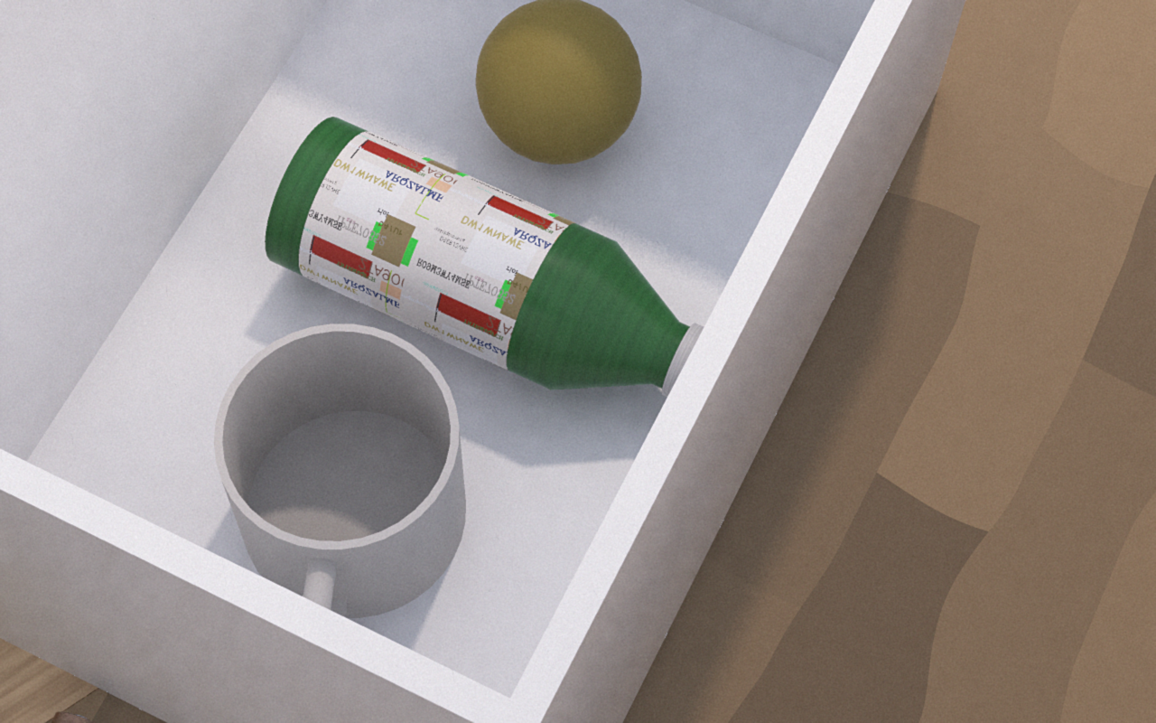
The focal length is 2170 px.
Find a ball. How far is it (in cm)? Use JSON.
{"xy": [558, 80], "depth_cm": 83.9}
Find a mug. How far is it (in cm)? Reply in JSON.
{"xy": [344, 467], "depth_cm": 83.2}
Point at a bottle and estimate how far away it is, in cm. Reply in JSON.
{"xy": [471, 265], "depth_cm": 80.7}
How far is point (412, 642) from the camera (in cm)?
80.8
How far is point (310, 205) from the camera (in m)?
0.819
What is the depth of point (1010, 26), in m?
0.930
